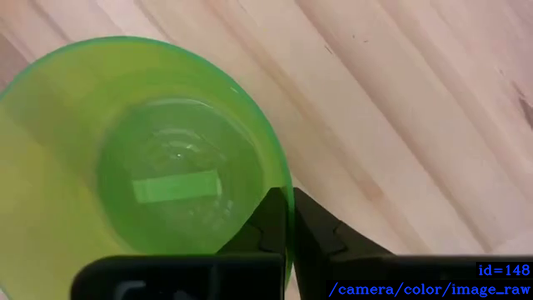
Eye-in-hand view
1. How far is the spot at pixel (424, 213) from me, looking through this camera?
approximately 14.9cm
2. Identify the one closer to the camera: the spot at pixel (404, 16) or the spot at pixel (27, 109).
the spot at pixel (27, 109)
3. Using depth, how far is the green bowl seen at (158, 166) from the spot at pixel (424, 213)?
approximately 14.7cm
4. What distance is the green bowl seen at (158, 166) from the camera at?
approximately 14.3cm
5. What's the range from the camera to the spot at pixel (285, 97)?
approximately 14.4cm
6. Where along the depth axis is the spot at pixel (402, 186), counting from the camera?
approximately 14.8cm
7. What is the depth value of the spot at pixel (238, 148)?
approximately 13.9cm
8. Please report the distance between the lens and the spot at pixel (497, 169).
approximately 14.6cm
